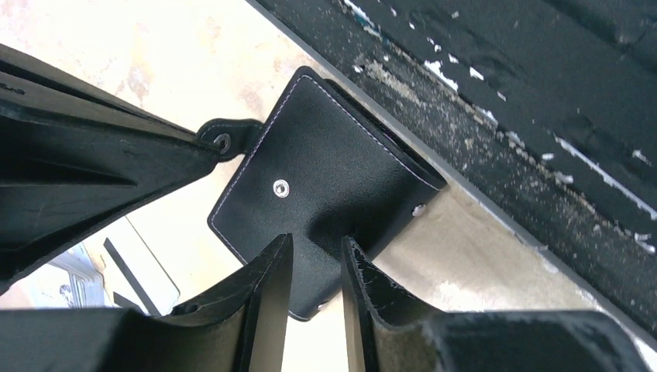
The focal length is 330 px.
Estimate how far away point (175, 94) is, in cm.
20.8
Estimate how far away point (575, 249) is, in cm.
13.7
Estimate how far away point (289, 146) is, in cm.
15.3
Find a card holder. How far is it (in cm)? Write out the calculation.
Location: (331, 181)
Opposite edges: (254, 146), (376, 254)
Span in the image = sqrt((376 - 254)^2 + (254 - 146)^2) = 163 px
Real span ≈ 7.7 cm
Distance from the camera = focal length * real span / span in the image = 330 * 7.7 / 163 = 15.6 cm
